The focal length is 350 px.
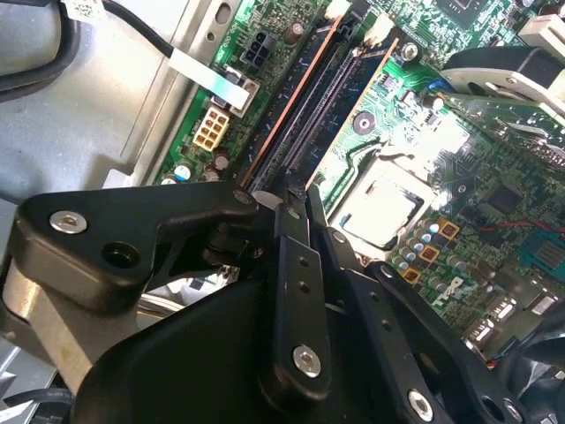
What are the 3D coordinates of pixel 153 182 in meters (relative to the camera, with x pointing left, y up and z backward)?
(0.067, 0.015, -0.182)

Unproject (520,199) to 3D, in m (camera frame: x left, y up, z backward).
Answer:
(-0.146, 0.007, -0.212)

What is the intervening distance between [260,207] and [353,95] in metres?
0.071

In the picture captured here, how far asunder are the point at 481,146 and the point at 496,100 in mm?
74

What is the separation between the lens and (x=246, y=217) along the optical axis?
0.109m

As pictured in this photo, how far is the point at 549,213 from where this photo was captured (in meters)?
0.222

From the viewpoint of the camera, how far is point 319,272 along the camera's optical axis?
0.094 meters

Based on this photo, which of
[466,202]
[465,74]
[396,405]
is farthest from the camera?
[466,202]

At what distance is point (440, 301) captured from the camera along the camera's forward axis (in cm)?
24.2

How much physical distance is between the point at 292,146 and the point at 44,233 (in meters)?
0.118

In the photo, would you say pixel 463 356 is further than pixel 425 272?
No

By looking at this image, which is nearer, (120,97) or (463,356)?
(463,356)

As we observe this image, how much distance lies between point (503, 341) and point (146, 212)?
0.796 ft

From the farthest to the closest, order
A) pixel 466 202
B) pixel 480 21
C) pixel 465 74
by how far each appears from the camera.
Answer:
1. pixel 466 202
2. pixel 480 21
3. pixel 465 74

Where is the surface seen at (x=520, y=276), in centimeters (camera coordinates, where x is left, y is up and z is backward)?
(-15.9, -4.4, -23.0)

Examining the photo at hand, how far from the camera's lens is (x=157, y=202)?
90mm

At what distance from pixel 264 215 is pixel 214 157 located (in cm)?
6.4

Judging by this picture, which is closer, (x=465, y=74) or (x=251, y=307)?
(x=251, y=307)

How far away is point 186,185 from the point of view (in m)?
0.104

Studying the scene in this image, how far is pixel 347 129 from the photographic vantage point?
7.17 inches

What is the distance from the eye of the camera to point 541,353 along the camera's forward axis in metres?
0.185

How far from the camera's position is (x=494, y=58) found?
12.2 cm

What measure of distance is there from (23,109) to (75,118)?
24 mm
